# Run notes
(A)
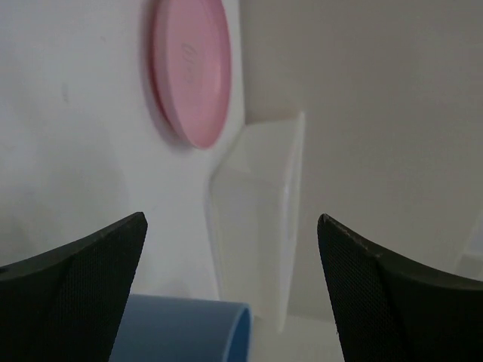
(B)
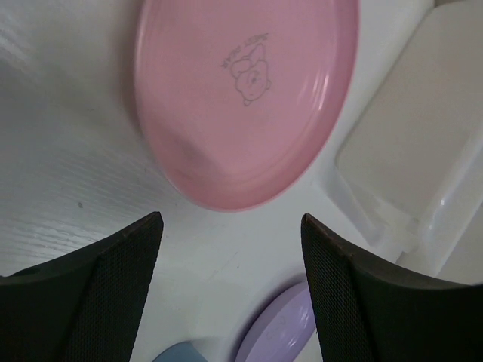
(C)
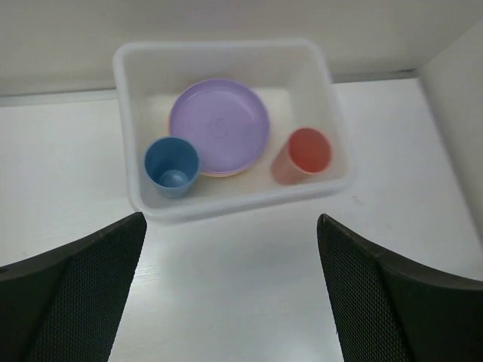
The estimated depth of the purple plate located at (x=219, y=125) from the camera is 24 inches.
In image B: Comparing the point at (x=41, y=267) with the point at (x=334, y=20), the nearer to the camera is the point at (x=41, y=267).
